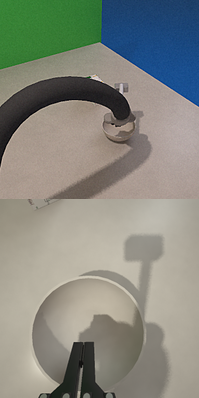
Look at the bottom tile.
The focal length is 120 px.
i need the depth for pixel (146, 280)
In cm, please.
The depth is 19.9 centimeters.
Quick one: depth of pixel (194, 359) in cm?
19.4 centimeters or so.
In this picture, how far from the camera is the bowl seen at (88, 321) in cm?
I'd estimate 18.5 centimeters.
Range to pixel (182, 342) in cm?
Somewhere near 19.5 centimeters.
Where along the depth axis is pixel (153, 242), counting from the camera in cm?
20.5 centimeters, roughly.
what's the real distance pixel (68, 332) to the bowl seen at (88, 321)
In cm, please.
Roughly 3.4 centimeters.
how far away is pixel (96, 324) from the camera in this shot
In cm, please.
18.5 centimeters or so.
